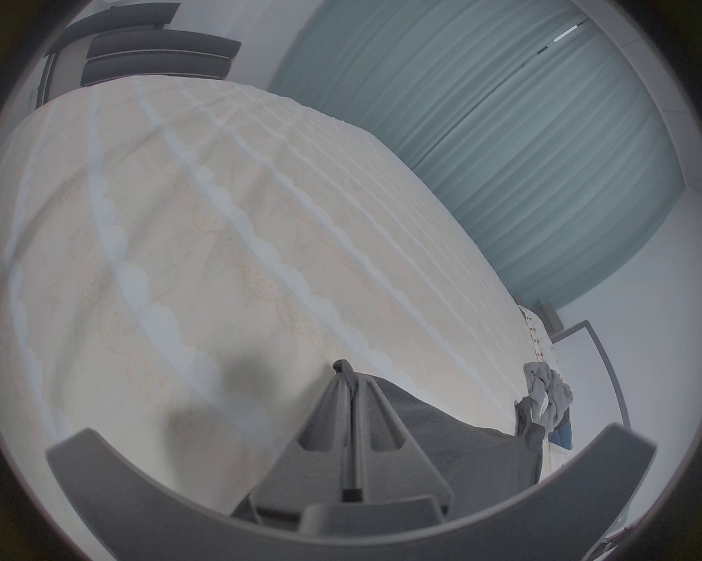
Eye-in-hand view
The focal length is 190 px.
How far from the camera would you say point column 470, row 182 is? Approximately 1100 millimetres
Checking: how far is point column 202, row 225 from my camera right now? Approximately 99 millimetres
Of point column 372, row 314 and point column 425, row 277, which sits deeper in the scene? Point column 425, row 277
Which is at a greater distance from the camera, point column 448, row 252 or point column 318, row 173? Point column 448, row 252
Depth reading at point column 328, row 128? Approximately 425 millimetres
